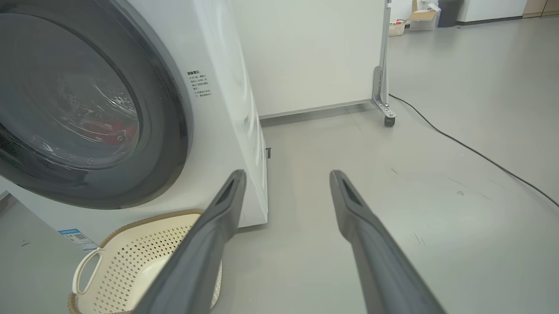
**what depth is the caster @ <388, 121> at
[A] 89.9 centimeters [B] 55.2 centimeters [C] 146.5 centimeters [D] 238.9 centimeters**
A

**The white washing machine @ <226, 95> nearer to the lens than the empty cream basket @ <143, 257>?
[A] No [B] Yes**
B

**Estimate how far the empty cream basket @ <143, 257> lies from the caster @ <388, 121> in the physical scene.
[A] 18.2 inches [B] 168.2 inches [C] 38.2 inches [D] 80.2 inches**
C

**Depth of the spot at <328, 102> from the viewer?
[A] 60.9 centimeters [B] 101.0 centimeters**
B

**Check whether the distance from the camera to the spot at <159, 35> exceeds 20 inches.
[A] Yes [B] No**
B

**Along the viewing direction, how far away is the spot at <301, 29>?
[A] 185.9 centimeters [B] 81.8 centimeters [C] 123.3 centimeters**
B

